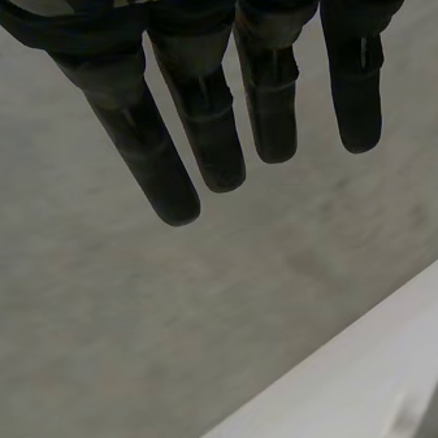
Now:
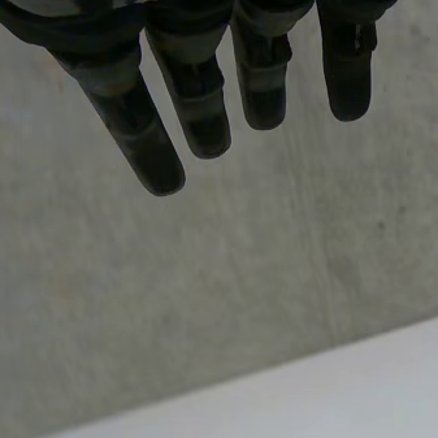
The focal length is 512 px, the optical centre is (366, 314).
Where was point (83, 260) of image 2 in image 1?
[54, 349]
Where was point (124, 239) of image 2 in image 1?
[84, 316]
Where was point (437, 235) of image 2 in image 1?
[388, 195]
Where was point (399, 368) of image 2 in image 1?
[388, 339]
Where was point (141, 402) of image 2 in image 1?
out of view
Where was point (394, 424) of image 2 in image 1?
[387, 398]
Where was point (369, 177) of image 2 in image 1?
[297, 164]
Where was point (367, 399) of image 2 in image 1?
[360, 383]
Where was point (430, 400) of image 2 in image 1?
[419, 362]
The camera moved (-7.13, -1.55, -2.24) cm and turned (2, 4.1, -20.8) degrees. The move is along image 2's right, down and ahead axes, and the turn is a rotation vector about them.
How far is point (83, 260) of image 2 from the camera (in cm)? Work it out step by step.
Match in image 1: (54, 349)
Lens distortion: small
With the camera's turn undone = (54, 349) rotated by (-2, -4.1, 20.8) degrees = (8, 243)
Disparity in x = 8 - 83 = -75 px
Pixels from centre = 8 - 366 = -358 px
Depth = (focal length × move right - pixels from centre × move ahead) / disparity = (512 × (-7.13) - (-358) × (-2.24)) / (-75) = (-3650.56 - 801.92) / (-75) = -4452.48 / (-75) = 59.4 cm
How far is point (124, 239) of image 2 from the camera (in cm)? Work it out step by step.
Match in image 1: (84, 316)
Lens distortion: small
With the camera's turn undone = (84, 316) rotated by (-2, -4.1, 20.8) degrees = (51, 223)
Disparity in x = 51 - 124 = -73 px
Pixels from centre = 51 - 366 = -315 px
Depth = (focal length × move right - pixels from centre × move ahead) / disparity = (512 × (-7.13) - (-315) × (-2.24)) / (-73) = (-3650.56 - 705.6) / (-73) = -4356.16 / (-73) = 59.7 cm
